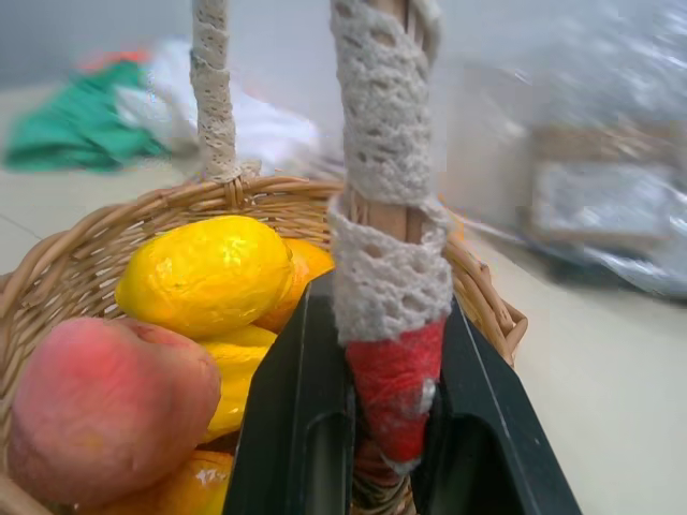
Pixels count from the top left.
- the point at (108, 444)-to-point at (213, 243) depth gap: 5.8 cm
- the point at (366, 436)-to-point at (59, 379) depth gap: 5.0 cm
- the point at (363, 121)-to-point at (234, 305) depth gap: 10.7 cm
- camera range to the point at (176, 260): 16.4 cm
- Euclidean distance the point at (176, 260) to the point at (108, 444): 7.1 cm
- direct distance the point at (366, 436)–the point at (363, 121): 4.5 cm
